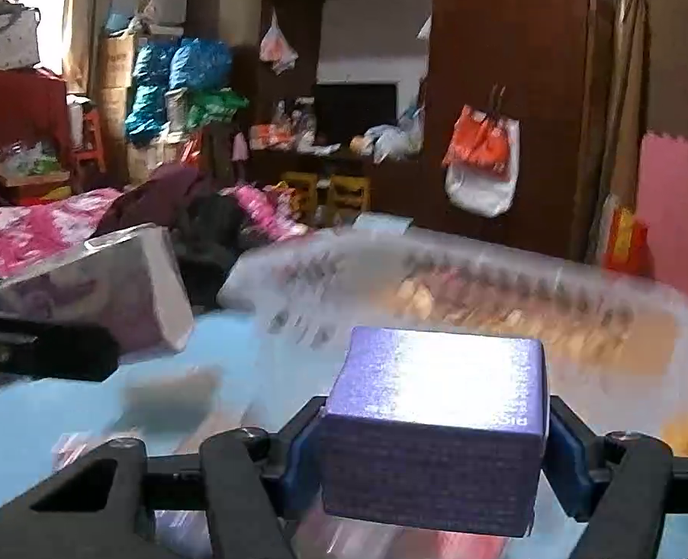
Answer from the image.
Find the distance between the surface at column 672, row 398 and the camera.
21.9 centimeters.

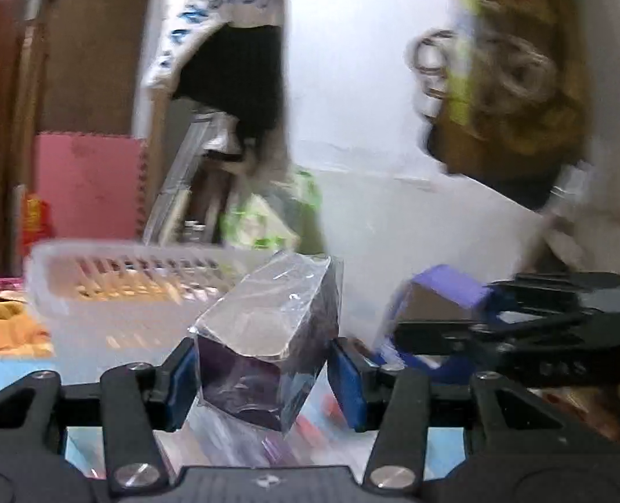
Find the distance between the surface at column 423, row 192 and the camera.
96.2 centimeters.

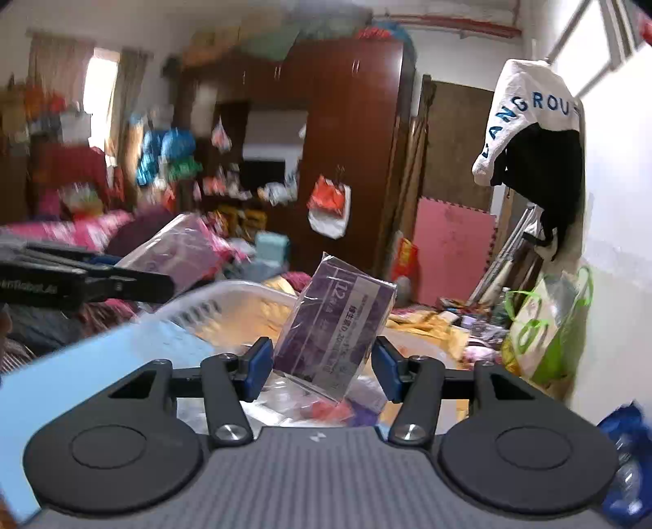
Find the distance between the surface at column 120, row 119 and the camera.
273.1 centimeters.

